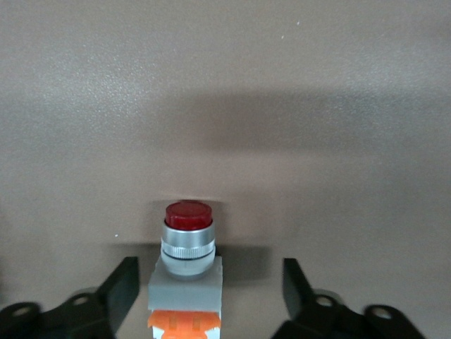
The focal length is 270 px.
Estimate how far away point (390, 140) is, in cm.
14.9
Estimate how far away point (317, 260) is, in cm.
16.5
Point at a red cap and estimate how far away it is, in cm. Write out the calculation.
Position in the image: (187, 215)
Opposite edges: (165, 215), (211, 215)
Span in the image = 211 - 165 = 46 px
Actual span ~ 2.2 cm
Distance = focal length * actual span / span in the image = 270 * 2.2 / 46 = 12.9 cm
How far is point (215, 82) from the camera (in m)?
0.138
